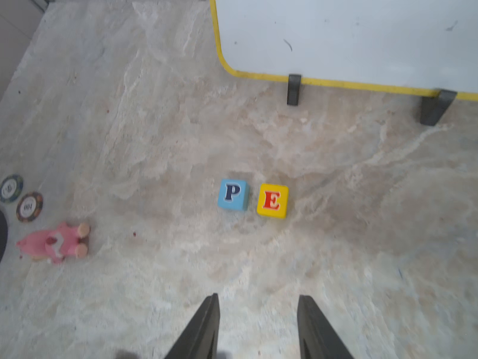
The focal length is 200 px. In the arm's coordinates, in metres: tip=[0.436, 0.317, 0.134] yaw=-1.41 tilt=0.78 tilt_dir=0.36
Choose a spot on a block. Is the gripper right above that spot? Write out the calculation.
Block: at (273, 193)
Going straight down, the gripper lands at: (282, 277)
Gap right in the image ~ -0.005 m
Gap up in the image ~ 0.078 m
Image right, in the arm's axes = (cos(yaw), sin(yaw)) = (cos(-1.41), sin(-1.41)) = (0.160, -0.987)
Image up, in the arm's axes = (-sin(yaw), cos(yaw)) = (0.987, 0.160)
Move = gap right * image right + gap up * image up = -0.005 * (0.160, -0.987) + 0.078 * (0.987, 0.160) = (0.076, 0.017) m
Target = tip + move = (0.436, 0.317) + (0.076, 0.017) = (0.512, 0.334) m
Length of the move = sqrt(0.076**2 + 0.017**2) = 0.078 m
Lined up (within 0.02 m)? 0.078 >= 0.02, so no
